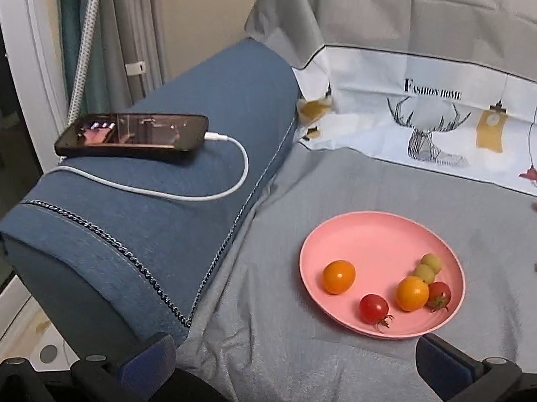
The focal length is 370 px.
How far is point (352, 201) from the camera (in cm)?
54.6
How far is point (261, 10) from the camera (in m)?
0.672
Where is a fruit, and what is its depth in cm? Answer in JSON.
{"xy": [339, 274], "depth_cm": 40.3}
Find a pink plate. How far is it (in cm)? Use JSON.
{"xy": [383, 245], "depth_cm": 47.2}
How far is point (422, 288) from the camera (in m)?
0.385
